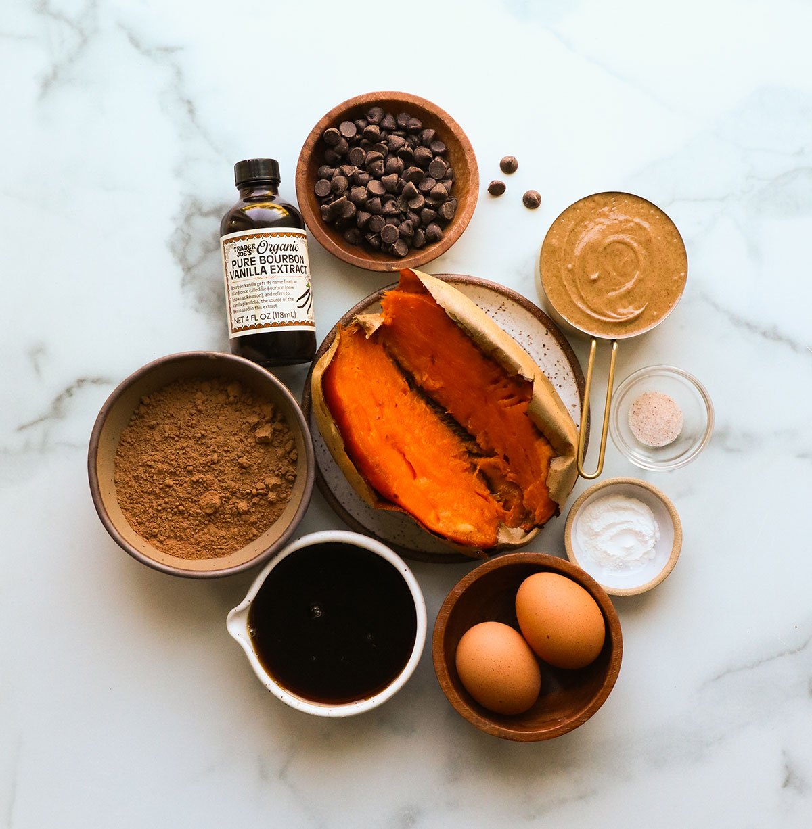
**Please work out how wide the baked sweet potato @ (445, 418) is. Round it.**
To grasp the baked sweet potato @ (445, 418), the gripper must open about 11 centimetres.

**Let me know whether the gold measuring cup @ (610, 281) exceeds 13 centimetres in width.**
No

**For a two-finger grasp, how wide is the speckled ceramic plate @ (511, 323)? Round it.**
The speckled ceramic plate @ (511, 323) is approximately 16 centimetres in width.

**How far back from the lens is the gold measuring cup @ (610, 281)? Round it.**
As far as I can tell, the gold measuring cup @ (610, 281) is 66 centimetres from the camera.

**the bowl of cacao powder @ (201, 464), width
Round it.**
The width of the bowl of cacao powder @ (201, 464) is 12 centimetres.

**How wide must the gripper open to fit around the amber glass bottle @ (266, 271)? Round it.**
The estimated width of the amber glass bottle @ (266, 271) is 5 centimetres.

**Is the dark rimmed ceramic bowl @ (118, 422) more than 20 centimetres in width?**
No

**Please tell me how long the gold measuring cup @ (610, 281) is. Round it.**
The estimated length of the gold measuring cup @ (610, 281) is 16 centimetres.

